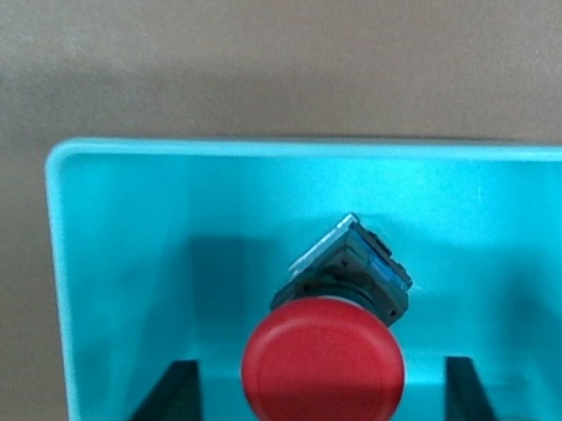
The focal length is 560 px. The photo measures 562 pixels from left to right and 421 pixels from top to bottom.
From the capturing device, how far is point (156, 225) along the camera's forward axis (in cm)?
18.5

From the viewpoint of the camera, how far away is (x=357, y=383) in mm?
129

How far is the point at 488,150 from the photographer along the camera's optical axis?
0.394 feet

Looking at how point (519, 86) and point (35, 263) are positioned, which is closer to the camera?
point (519, 86)

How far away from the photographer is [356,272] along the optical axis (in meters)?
0.154

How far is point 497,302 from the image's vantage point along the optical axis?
197mm

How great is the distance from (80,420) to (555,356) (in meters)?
0.140

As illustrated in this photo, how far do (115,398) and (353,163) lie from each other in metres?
0.102

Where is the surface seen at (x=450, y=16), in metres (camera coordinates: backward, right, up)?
(-0.177, 0.056, 0.064)

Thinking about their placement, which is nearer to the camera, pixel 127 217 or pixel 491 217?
pixel 127 217

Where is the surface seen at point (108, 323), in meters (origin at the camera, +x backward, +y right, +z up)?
(-0.162, -0.046, -0.030)

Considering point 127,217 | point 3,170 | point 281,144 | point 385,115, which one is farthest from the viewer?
point 3,170

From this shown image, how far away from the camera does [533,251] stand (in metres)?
0.189

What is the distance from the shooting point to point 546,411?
18.2 cm

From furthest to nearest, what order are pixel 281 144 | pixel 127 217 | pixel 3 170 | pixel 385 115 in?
pixel 3 170
pixel 385 115
pixel 127 217
pixel 281 144

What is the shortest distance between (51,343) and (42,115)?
0.088 meters

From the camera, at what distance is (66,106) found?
0.209 meters

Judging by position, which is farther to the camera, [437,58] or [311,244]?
[311,244]

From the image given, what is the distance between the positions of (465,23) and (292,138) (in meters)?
0.070

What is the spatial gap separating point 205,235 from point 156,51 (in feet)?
0.219

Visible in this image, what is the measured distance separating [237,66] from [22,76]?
0.077m

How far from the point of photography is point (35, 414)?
24.3 centimetres

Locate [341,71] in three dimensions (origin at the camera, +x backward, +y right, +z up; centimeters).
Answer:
(-18.8, 2.1, 4.7)
